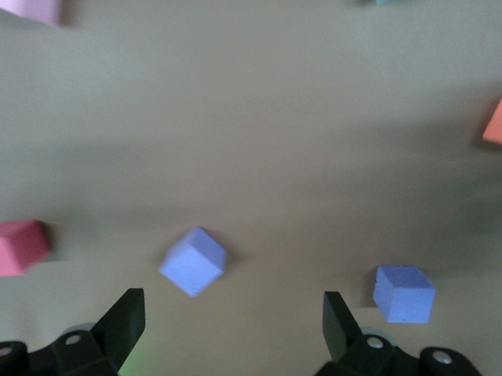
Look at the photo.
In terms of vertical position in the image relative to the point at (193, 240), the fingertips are further down.
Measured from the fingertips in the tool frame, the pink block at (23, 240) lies 31.7 centimeters to the left, 3.1 centimeters down and 26.2 centimeters forward.
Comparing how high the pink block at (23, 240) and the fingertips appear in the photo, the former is higher.
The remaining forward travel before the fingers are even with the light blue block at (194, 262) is 23.6 centimeters.
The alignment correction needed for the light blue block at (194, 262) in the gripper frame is 6.9 centimeters to the left and 5.3 centimeters down.
